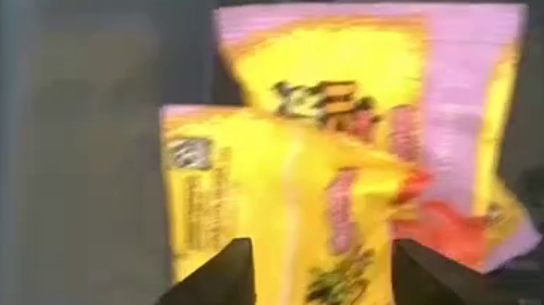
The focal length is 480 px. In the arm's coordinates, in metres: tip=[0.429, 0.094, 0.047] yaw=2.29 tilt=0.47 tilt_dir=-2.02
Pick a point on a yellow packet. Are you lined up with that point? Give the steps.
Yellow packet: at (294, 247)
Where the gripper would land: (335, 262)
Offset right in the image: about -0.012 m
Offset up in the image: about 0.003 m
Image right, in the arm's axes = (cos(yaw), sin(yaw)) = (cos(2.29), sin(2.29)) = (-0.659, 0.752)
Image up, in the arm's axes = (-sin(yaw), cos(yaw)) = (-0.752, -0.659)
Move = offset right * image right + offset up * image up = -0.012 * (-0.659, 0.752) + 0.003 * (-0.752, -0.659) = (0.006, -0.011) m
Goal = tip + move = (0.429, 0.094) + (0.006, -0.011) = (0.435, 0.083) m
Length of the move = sqrt(0.006^2 + (-0.011)^2) = 0.013 m
Lined up (within 0.02 m)? 0.013 < 0.02, so yes
